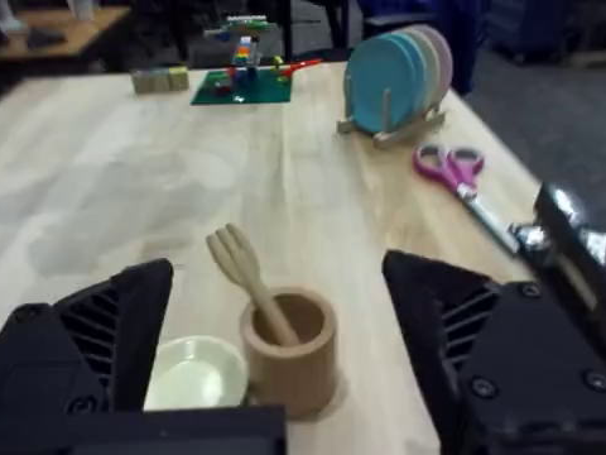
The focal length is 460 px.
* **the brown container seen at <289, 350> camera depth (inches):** 10
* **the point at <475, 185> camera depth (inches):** 19
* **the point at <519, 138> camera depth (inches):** 96
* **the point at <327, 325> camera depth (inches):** 11
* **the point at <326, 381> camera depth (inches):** 11
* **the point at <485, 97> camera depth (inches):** 116
